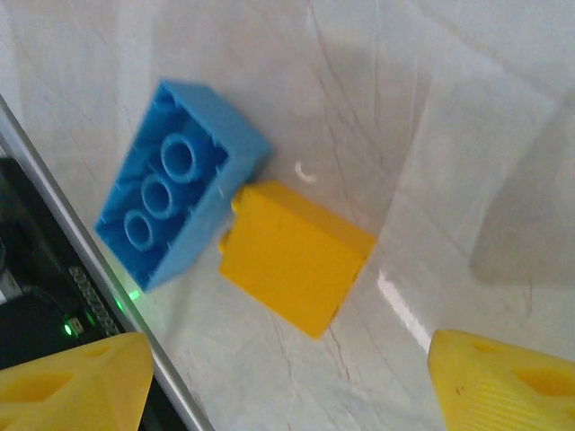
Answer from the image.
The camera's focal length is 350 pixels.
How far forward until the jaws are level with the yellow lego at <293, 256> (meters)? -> about 0.015 m
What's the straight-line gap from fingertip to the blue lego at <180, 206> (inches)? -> about 2.1 in
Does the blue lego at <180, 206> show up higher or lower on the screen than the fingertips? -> higher
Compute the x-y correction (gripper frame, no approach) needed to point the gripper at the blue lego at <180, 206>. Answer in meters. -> 0.034 m to the left and 0.026 m up
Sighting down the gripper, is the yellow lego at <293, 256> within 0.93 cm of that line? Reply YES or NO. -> NO
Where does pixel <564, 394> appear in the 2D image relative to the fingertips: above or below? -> below
